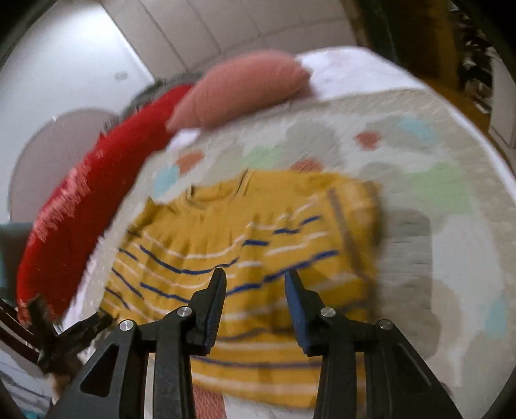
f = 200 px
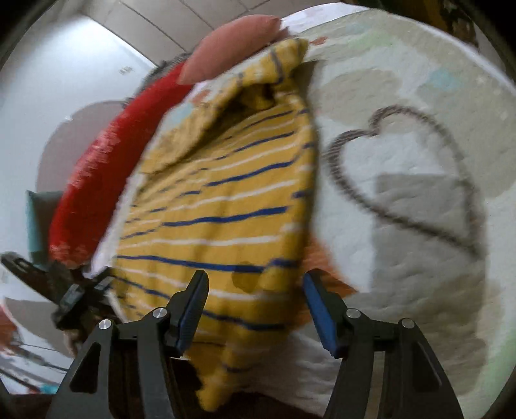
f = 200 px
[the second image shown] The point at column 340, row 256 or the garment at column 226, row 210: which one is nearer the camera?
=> The point at column 340, row 256
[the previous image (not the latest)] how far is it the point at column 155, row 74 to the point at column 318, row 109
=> ~223.0 centimetres
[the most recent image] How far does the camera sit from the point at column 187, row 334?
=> ~7.2 centimetres
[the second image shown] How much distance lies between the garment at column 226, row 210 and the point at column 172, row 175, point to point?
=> ~17.4 centimetres
